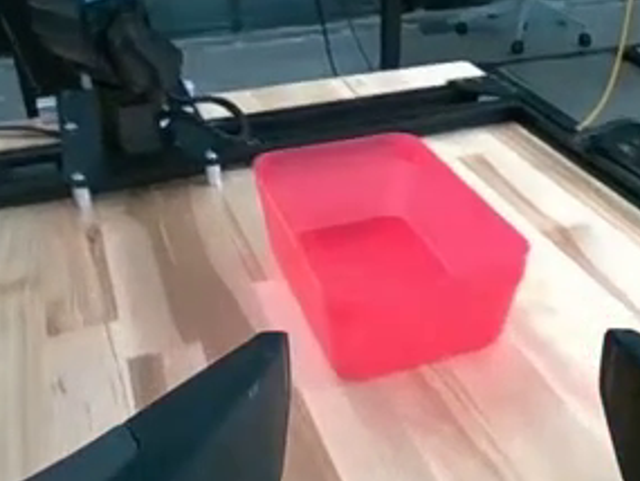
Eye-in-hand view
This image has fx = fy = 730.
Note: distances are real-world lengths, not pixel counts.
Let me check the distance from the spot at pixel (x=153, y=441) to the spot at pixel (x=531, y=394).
~364 millimeters
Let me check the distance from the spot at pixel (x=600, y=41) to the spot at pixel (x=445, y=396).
~3596 millimeters
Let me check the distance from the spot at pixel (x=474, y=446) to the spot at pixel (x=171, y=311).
~215 millimeters
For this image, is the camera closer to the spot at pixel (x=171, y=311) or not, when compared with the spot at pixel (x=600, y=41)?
yes
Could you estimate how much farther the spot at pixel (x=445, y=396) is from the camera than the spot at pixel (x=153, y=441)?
~333 millimeters
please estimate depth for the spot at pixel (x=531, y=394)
~403 millimeters
